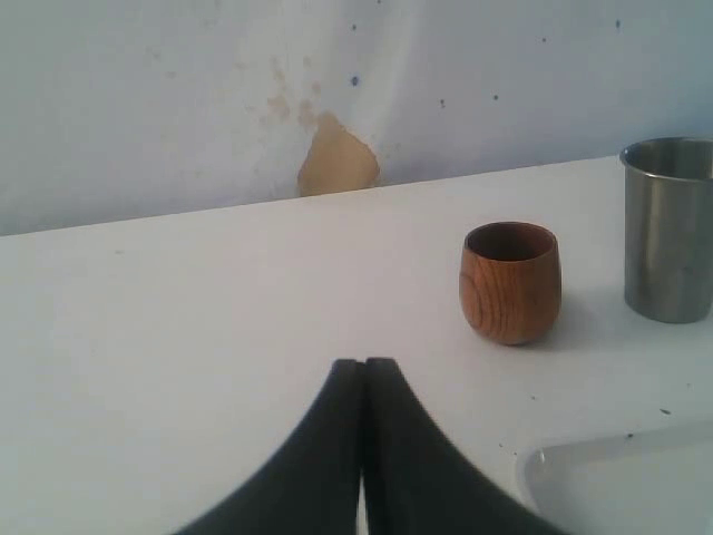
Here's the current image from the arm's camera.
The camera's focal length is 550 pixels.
**Question:** What's the camera's distance to the surface at (77, 31)?
**Answer:** 655 mm

**Question:** In three-dimensional space, how far apart are the surface at (246, 128) and the steel tumbler seen at (671, 229)?
**Answer:** 517 mm

**Question:** Tell me how far it is between the brown wooden cup seen at (511, 282) and the surface at (661, 192).
**Answer:** 112 mm

**Question:** does the steel tumbler seen at (671, 229) sit further than 200 mm away from the lens
**Answer:** yes

**Question:** Compute the norm of the vector from the white tray seen at (624, 485) to the surface at (175, 26).
**Answer:** 641 mm

